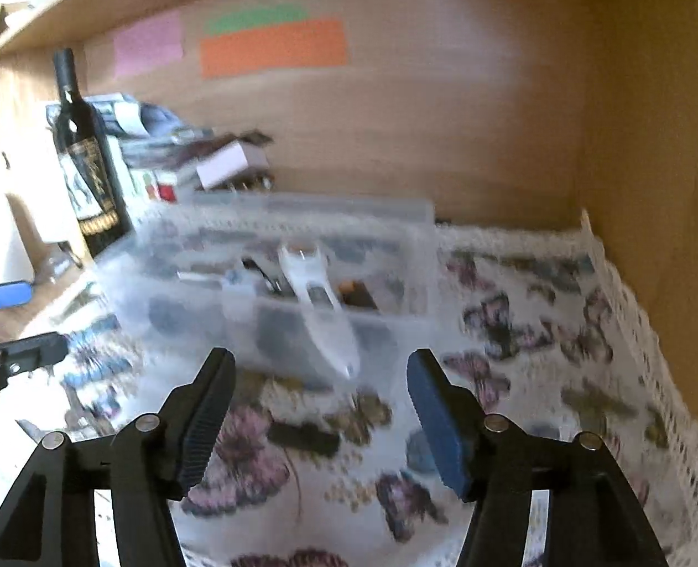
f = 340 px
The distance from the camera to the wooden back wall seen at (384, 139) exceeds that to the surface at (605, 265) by 12.6 cm.
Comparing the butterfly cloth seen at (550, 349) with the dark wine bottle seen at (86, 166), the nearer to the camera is the butterfly cloth.
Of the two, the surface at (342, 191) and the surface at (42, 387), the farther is the surface at (342, 191).
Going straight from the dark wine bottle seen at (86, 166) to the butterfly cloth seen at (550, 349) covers 50.4 cm.
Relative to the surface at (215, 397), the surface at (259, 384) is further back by 13.3 cm.
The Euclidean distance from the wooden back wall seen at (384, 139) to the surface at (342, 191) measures 9.3 cm.
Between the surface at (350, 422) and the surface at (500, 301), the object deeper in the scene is the surface at (500, 301).
